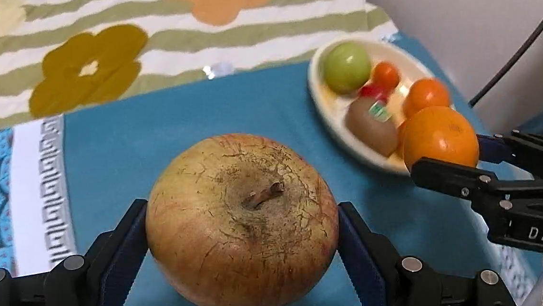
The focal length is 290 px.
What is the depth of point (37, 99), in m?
0.497
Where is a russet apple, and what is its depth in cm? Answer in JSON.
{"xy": [241, 219], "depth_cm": 8.2}
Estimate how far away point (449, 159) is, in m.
0.143
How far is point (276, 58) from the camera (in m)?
0.637
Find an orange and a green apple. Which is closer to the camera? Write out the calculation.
Orange: at (440, 133), depth: about 14.7 cm
Green apple: at (347, 62), depth: about 29.9 cm
Depths: 14.7 < 29.9
Closer to the camera: orange
